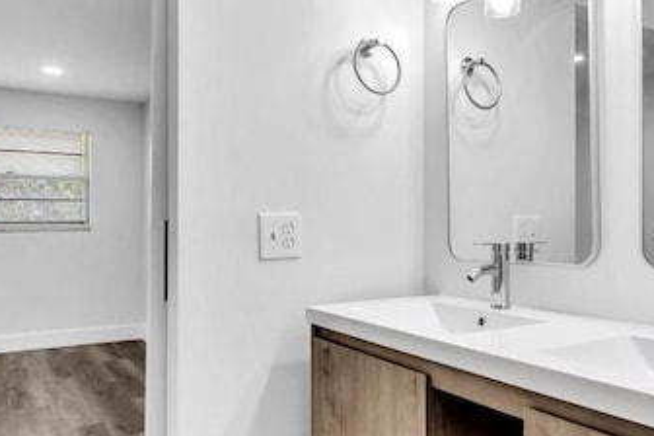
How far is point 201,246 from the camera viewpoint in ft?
5.13

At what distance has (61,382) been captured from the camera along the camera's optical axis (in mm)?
4318

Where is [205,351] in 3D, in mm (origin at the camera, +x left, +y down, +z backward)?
(322, 358, -1564)

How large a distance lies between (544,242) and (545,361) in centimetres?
66

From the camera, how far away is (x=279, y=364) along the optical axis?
1.67 metres

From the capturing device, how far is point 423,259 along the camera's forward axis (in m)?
1.95

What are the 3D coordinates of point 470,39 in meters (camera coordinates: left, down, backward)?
(-0.44, -0.54, -1.77)

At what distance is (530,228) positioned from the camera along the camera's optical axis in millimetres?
1581

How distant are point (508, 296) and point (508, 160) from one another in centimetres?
39

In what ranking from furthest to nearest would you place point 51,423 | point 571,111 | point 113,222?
1. point 113,222
2. point 51,423
3. point 571,111

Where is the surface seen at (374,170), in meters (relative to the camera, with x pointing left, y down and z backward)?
(-0.16, -0.15, -1.85)

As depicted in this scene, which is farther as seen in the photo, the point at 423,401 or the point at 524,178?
the point at 524,178

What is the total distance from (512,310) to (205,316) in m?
0.82

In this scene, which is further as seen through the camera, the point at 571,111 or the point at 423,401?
the point at 571,111

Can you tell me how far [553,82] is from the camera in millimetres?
1513

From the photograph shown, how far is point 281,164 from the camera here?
1685 mm

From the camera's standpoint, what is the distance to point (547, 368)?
895 mm

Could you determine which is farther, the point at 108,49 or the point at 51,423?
the point at 108,49

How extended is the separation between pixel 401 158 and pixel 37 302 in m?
4.69

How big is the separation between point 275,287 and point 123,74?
12.5 feet

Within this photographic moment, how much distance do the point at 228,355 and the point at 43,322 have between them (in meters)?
4.60

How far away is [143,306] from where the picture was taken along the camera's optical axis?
601cm

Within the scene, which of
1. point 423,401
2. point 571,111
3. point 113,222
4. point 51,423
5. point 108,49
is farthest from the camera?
point 113,222
